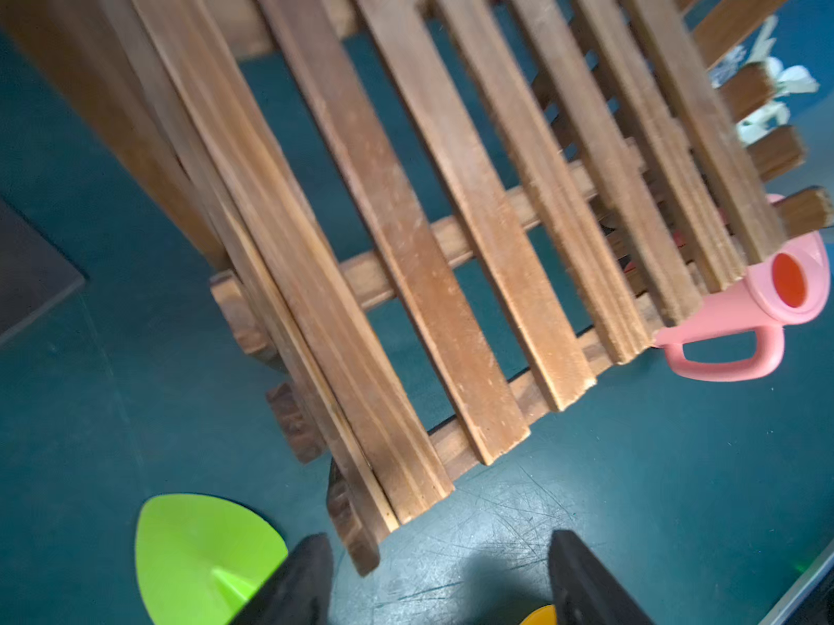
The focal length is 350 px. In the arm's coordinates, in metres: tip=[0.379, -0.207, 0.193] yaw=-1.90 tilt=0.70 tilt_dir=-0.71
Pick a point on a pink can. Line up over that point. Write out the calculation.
Pink can: pixel (783, 291)
Where the gripper would land: (432, 517)
Offset right in the picture ≈ 0.291 m
Offset up in the picture ≈ 0.104 m
Picture right, in the arm's axes = (cos(yaw), sin(yaw)) = (cos(-1.90), sin(-1.90)) = (-0.323, -0.946)
Picture up, in the arm's axes = (-sin(yaw), cos(yaw)) = (0.946, -0.323)
Move = offset right * picture right + offset up * picture up = 0.291 * (-0.323, -0.946) + 0.104 * (0.946, -0.323) = (0.004, -0.309) m
New position = tip + move = (0.379, -0.207) + (0.004, -0.309) = (0.383, -0.516) m
Length of the move = sqrt(0.004^2 + (-0.309)^2) = 0.309 m
Lined up to begin with (within 0.02 m)? 0.309 >= 0.02, so no
